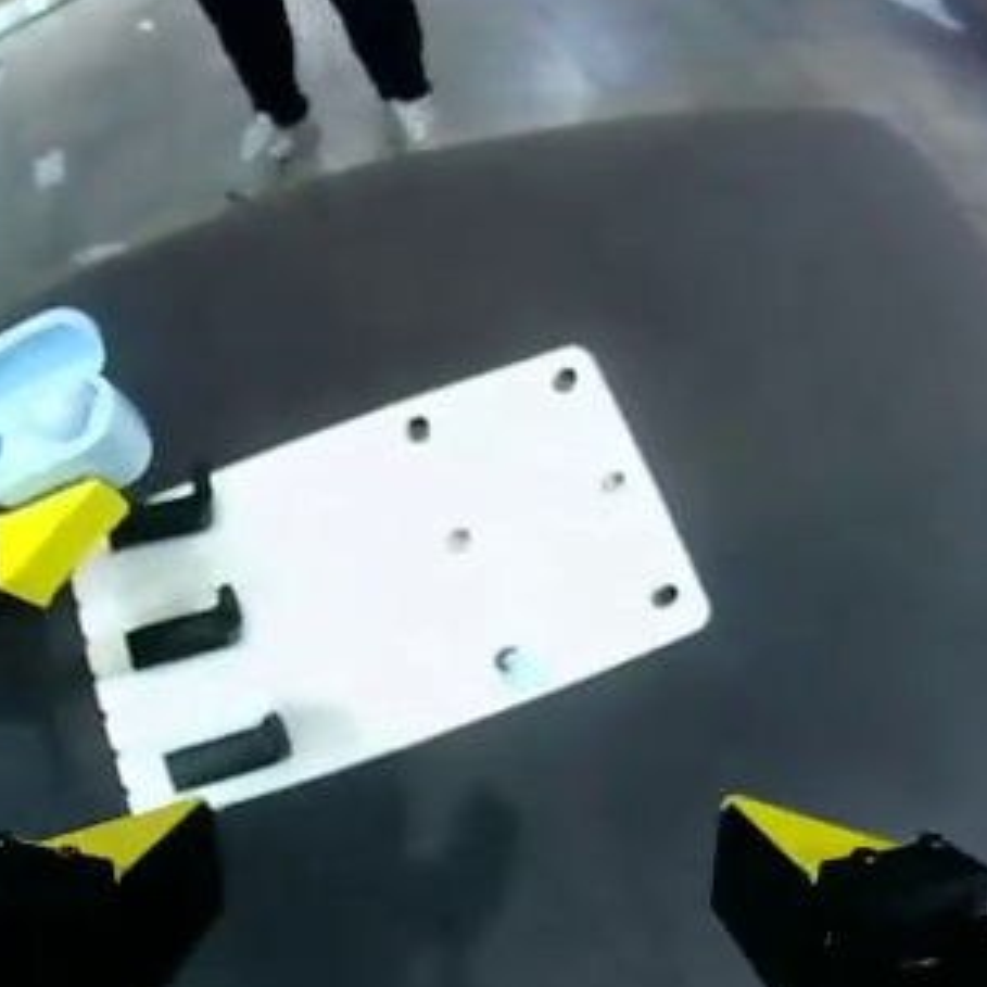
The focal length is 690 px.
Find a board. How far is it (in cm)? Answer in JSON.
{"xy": [421, 535], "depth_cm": 32.4}
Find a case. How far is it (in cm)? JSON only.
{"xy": [40, 412], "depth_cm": 15.1}
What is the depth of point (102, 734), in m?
0.298
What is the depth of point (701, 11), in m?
1.369
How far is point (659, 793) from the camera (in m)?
0.304
